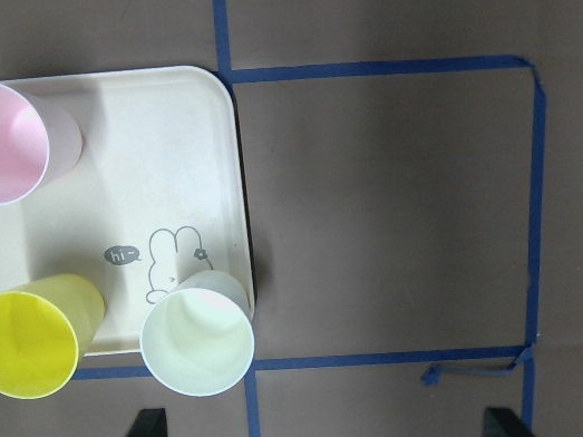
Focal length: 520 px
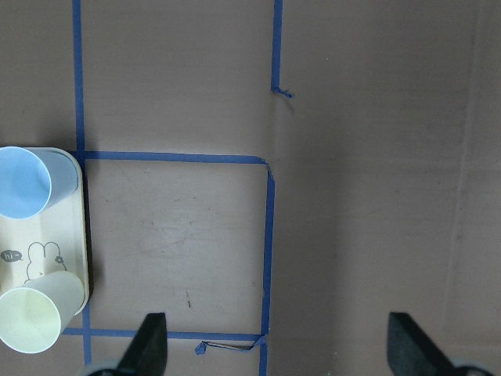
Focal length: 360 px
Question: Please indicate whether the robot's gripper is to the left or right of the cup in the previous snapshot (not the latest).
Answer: right

